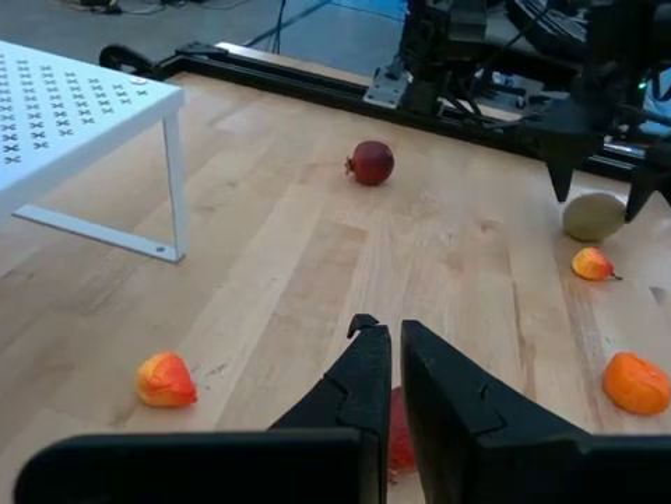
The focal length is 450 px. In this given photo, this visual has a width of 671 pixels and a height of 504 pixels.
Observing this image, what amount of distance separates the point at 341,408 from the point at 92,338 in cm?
28.3

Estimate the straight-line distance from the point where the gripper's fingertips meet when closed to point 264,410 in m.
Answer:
0.190

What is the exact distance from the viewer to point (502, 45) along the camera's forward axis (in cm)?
89.5

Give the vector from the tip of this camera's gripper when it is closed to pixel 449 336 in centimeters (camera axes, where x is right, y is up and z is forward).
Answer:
(7.3, -4.4, 23.4)

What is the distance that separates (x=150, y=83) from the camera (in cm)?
28.8

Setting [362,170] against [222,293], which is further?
[362,170]

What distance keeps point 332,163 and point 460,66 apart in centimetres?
27.2

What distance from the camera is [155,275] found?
34.9cm

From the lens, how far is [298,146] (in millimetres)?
553

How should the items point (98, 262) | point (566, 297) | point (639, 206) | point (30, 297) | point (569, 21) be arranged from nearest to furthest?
point (30, 297)
point (98, 262)
point (566, 297)
point (639, 206)
point (569, 21)

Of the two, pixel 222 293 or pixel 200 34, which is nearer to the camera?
pixel 222 293

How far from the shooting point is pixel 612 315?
0.390 m

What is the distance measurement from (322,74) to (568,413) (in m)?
0.635

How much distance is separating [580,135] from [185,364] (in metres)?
0.374

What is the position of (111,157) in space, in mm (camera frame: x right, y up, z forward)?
(-229, 96, 469)

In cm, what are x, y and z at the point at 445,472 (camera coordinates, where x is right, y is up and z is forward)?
(1.8, -3.5, 7.1)

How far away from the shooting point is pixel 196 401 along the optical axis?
0.891 ft

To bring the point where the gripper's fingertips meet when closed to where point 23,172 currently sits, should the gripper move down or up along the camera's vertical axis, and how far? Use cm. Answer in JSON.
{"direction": "up", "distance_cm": 5.3}

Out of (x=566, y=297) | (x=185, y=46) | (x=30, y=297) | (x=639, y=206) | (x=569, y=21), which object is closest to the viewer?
(x=30, y=297)

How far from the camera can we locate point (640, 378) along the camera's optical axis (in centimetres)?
30.1

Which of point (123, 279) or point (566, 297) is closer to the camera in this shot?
point (123, 279)

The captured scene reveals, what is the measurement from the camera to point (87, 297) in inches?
12.67

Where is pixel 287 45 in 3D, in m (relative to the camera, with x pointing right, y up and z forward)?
(-0.358, 1.541, 3.400)

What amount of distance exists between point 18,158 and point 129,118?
0.209 feet

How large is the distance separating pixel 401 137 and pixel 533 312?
331 mm

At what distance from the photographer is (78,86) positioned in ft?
0.875

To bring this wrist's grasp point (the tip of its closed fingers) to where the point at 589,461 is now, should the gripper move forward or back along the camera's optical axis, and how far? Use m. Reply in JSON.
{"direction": "back", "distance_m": 0.074}
